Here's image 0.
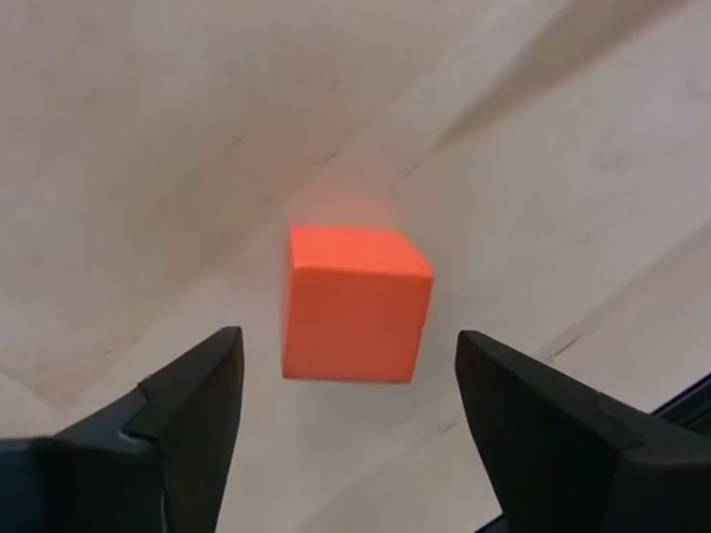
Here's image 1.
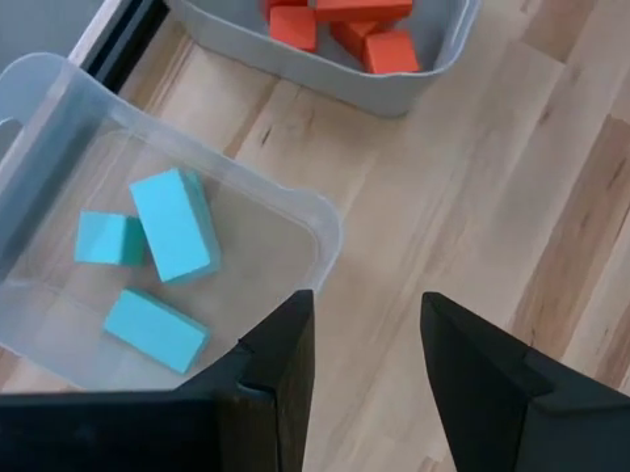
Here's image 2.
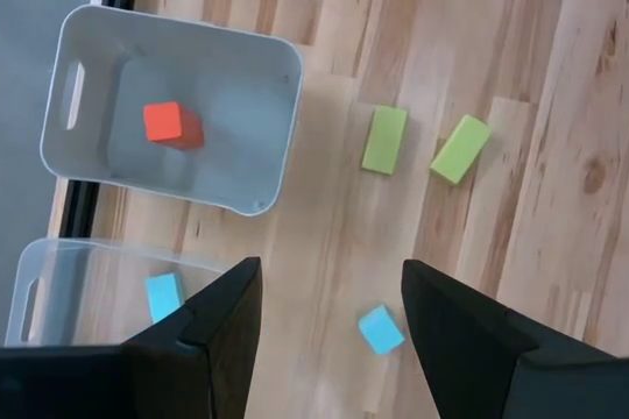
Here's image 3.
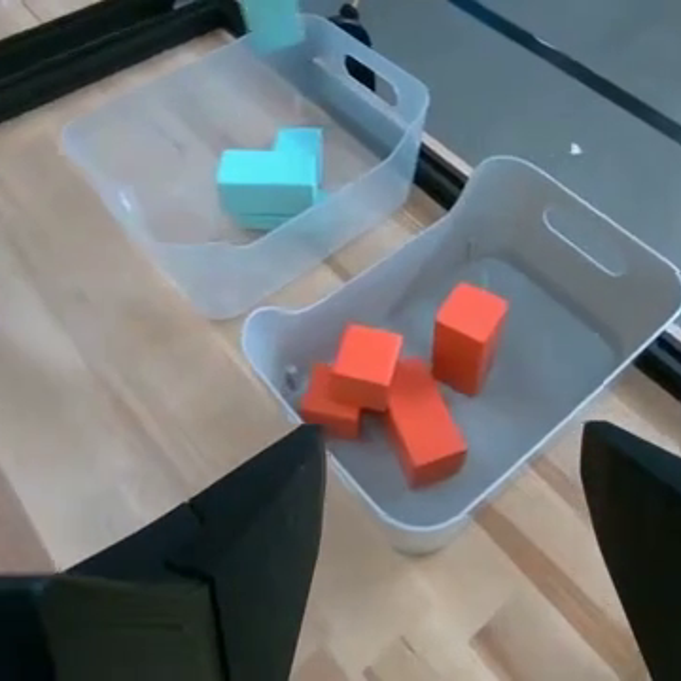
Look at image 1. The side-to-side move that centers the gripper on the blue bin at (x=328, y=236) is 1.9 cm left.
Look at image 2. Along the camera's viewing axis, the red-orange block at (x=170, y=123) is 30.6 cm out.
